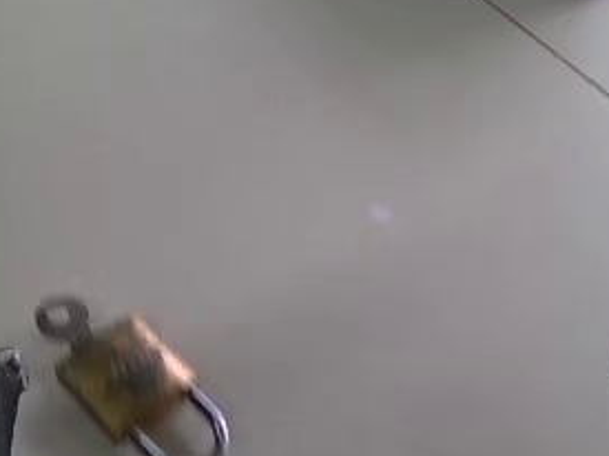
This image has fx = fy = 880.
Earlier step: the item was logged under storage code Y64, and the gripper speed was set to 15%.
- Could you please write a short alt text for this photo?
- A slightly blurry padlock with a key in it lies on a pale, smooth surface.
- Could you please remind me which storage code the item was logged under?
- The item was logged under storage code Y64.
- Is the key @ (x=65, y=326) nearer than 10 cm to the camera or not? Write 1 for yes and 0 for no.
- 0
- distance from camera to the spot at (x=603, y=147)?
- ~26.9 cm.
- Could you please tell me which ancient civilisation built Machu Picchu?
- The Inca civilisation
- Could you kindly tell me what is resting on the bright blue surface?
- The surface is pale grey, not blue.
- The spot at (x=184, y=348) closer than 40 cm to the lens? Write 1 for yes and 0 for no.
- 1
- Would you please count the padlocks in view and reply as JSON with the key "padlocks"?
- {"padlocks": 1}
